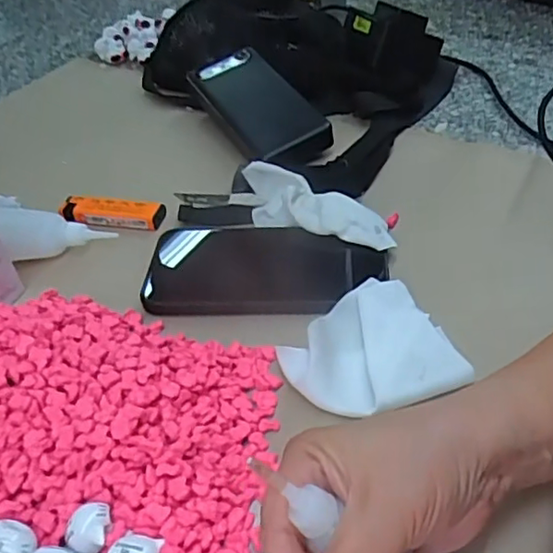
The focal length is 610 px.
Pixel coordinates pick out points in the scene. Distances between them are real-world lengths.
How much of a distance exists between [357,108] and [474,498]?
416 mm

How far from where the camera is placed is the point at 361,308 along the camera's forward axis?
0.387m

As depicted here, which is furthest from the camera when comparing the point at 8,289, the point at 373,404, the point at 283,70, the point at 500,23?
the point at 500,23

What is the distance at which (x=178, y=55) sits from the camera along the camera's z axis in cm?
64.7

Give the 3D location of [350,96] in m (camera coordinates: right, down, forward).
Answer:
(0.070, -0.169, 0.573)

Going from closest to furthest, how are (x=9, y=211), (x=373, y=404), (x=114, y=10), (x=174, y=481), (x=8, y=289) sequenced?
(x=174, y=481)
(x=373, y=404)
(x=8, y=289)
(x=9, y=211)
(x=114, y=10)

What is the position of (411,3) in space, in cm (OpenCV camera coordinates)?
(18.7, -37.9, 83.6)

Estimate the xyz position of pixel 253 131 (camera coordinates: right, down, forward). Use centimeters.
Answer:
(-2.0, -13.2, 56.3)

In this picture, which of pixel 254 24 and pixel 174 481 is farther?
pixel 254 24

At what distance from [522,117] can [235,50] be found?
28.4cm

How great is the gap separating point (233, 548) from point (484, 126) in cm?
43.5

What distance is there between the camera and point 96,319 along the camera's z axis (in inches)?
15.02

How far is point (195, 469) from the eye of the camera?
0.307 metres

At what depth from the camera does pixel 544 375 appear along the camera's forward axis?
0.922ft

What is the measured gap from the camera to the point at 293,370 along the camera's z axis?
356mm

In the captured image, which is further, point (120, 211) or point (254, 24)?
point (254, 24)

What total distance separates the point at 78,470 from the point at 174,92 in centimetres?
44.4

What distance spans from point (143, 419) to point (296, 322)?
12.4 cm

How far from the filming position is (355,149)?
0.538 m

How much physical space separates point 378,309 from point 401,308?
1.4cm

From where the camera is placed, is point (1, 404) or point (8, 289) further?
point (8, 289)

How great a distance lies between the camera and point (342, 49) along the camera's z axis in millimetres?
580

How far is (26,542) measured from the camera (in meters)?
0.288
